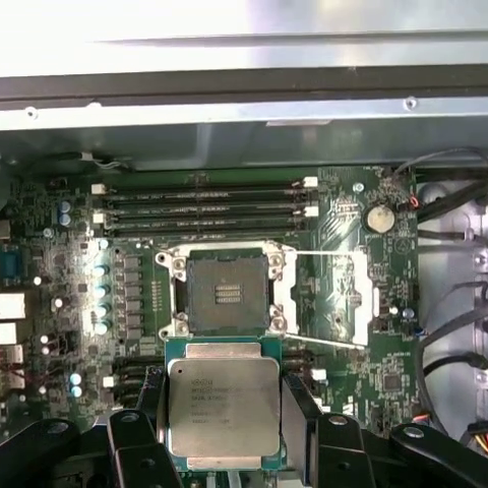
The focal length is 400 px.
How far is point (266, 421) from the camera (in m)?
0.150
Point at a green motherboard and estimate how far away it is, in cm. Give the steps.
Position in the image: (298, 254)
Opposite edges: (39, 300), (417, 300)
Size in pixels = 417 − 39 = 378 px
Physical size ≈ 27.9 cm
Depth = focal length × physical size ÷ size in pixels = 400 × 27.9 ÷ 378 = 29.5 cm
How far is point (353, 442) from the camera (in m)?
0.095
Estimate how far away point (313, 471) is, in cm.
9.4
